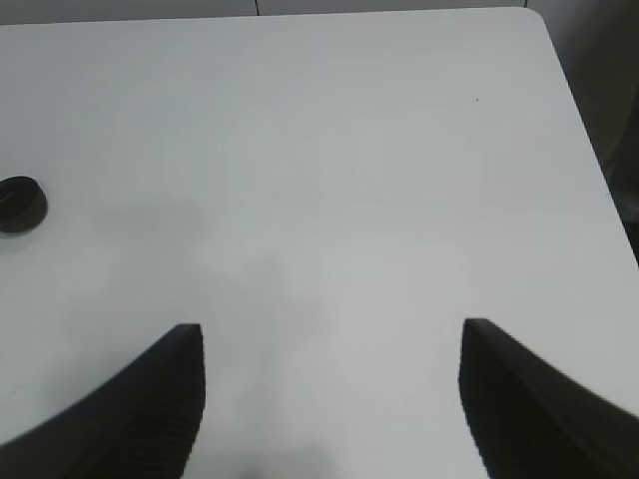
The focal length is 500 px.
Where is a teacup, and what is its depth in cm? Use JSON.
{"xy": [20, 205], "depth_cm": 44.1}
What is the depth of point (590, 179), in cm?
48.0
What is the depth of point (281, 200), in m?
0.465
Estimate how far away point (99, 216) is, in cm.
45.3
